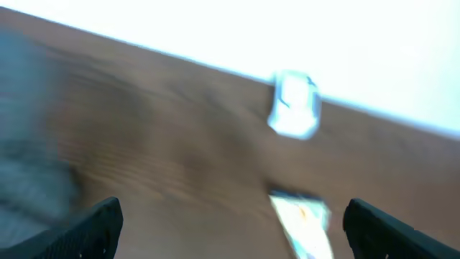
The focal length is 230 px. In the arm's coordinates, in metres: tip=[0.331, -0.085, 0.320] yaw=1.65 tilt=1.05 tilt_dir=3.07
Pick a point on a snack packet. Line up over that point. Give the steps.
Snack packet: at (302, 215)
Spot straight below the gripper: below the image
Gap right in the image ~ 0.214 m
Gap up in the image ~ 0.075 m
Image right, in the arm's axes = (cos(yaw), sin(yaw)) = (cos(1.65), sin(1.65)) = (-0.079, 0.997)
Image up, in the arm's axes = (-sin(yaw), cos(yaw)) = (-0.997, -0.079)
Move = gap right * image right + gap up * image up = 0.214 * (-0.079, 0.997) + 0.075 * (-0.997, -0.079) = (-0.092, 0.207) m
Target = tip + move = (0.331, -0.085) + (-0.092, 0.207) = (0.239, 0.122) m
Distance to move = sqrt((-0.092)**2 + 0.207**2) = 0.227 m
Lined up before the move (within 0.02 m)? 0.227 >= 0.02, so no
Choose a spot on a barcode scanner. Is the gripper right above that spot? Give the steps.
Barcode scanner: at (295, 104)
Spot straight below the gripper: below the image
Gap right in the image ~ 0.206 m
Gap up in the image ~ 0.293 m
Image right, in the arm's axes = (cos(yaw), sin(yaw)) = (cos(1.65), sin(1.65)) = (-0.079, 0.997)
Image up, in the arm's axes = (-sin(yaw), cos(yaw)) = (-0.997, -0.079)
Move = gap right * image right + gap up * image up = 0.206 * (-0.079, 0.997) + 0.293 * (-0.997, -0.079) = (-0.308, 0.182) m
Target = tip + move = (0.331, -0.085) + (-0.308, 0.182) = (0.023, 0.097) m
Distance to move = sqrt((-0.308)**2 + 0.182**2) = 0.358 m
Lined up (within 0.02 m)? 0.358 >= 0.02, so no
